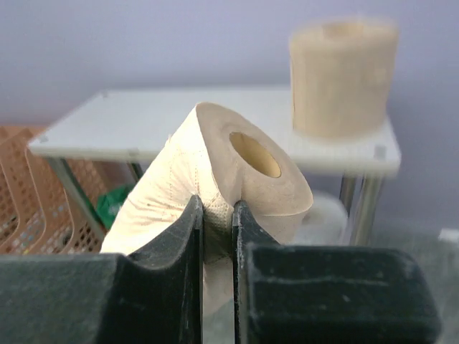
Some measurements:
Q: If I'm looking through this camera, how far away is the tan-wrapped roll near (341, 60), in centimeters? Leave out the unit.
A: 28.3
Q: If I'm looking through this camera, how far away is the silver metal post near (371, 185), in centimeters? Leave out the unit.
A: 34.1
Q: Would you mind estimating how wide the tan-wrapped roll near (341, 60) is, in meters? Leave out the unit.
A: 0.104
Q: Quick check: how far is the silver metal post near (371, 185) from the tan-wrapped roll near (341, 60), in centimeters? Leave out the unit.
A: 15.4
